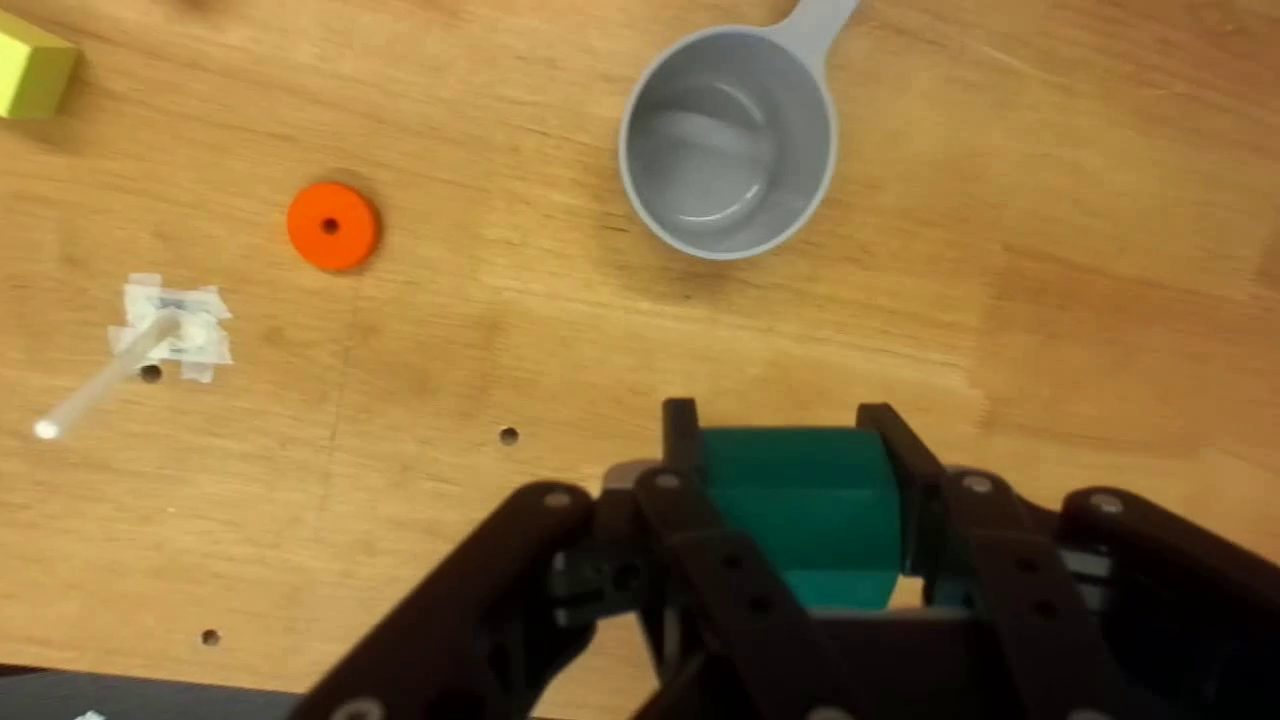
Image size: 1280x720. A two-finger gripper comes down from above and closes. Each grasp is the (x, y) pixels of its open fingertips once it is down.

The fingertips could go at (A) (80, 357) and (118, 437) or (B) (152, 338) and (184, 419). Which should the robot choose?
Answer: A

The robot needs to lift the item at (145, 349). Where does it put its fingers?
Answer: [[47, 364], [150, 403]]

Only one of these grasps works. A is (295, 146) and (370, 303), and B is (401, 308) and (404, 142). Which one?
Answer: A

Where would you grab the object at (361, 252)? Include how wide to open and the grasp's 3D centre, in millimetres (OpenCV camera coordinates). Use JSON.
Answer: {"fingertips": [[318, 158], [356, 290]], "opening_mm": 58, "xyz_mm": [-133, -61, 320]}

